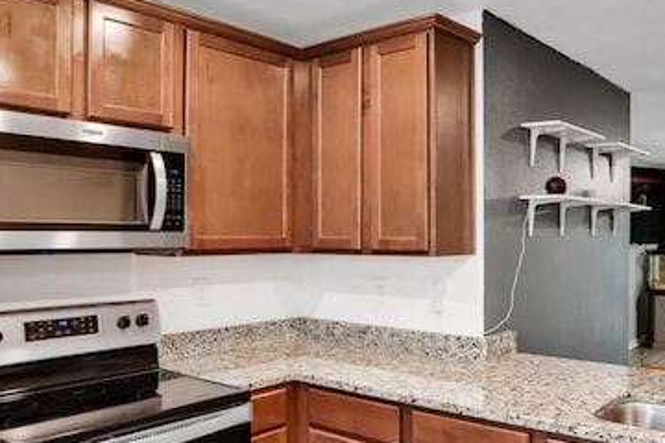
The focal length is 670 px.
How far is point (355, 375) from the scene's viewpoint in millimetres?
2603

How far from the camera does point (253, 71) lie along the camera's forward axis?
9.70 ft

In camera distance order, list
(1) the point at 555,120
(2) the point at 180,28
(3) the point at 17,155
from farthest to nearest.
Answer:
1. (1) the point at 555,120
2. (2) the point at 180,28
3. (3) the point at 17,155

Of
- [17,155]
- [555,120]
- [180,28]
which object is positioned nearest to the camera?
[17,155]

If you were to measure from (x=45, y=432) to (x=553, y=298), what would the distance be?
2.29 m

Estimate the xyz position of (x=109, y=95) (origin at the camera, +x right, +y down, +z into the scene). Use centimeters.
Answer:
(-77, -45, 247)

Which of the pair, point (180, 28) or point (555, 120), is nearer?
point (180, 28)

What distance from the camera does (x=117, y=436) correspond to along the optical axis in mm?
2019

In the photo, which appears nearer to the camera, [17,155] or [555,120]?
[17,155]

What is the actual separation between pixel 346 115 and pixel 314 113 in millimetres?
201

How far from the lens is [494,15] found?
2817 millimetres

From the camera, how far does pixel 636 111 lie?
186 inches

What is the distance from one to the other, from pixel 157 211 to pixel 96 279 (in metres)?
0.50

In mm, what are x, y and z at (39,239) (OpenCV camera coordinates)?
(-918, 56, 2256)

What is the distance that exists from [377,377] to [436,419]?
1.26 feet

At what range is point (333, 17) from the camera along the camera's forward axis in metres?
2.93

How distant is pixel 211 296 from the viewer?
3.19 meters

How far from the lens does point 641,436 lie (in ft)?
5.74

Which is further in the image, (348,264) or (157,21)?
(348,264)

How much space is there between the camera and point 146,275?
295cm

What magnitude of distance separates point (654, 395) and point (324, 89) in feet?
6.07

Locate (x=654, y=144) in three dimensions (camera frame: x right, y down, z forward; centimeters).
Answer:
(326, -78, 647)

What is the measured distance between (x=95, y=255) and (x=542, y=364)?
6.07 ft
